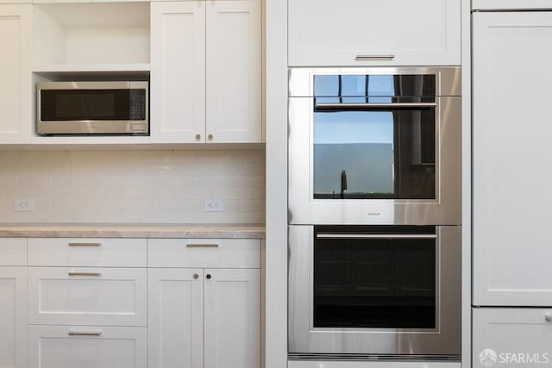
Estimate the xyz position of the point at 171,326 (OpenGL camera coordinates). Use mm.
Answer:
(-544, -739, -2166)

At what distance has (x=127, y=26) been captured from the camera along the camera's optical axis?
106 inches

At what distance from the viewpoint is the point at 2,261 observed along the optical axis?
2201mm

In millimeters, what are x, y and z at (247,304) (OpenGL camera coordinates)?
(-145, -625, -2156)

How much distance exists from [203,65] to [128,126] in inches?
21.6

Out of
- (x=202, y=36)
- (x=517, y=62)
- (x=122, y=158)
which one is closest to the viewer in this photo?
(x=517, y=62)

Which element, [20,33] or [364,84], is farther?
[20,33]

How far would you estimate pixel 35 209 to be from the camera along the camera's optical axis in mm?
2762

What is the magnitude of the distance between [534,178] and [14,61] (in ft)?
9.13

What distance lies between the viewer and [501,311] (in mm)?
1927

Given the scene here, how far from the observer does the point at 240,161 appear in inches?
106

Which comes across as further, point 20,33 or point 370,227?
point 20,33

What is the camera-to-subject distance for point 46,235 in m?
2.19

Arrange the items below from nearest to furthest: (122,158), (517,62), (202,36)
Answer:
(517,62) → (202,36) → (122,158)

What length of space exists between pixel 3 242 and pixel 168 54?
4.39 feet

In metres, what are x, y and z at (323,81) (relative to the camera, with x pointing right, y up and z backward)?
(0.22, 0.48, -1.95)

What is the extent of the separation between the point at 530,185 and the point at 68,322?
239 cm

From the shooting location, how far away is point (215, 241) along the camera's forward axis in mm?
2170

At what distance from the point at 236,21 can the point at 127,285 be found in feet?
5.06

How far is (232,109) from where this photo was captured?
2320mm

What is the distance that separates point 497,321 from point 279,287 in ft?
3.33

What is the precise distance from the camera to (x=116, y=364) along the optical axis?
219 cm
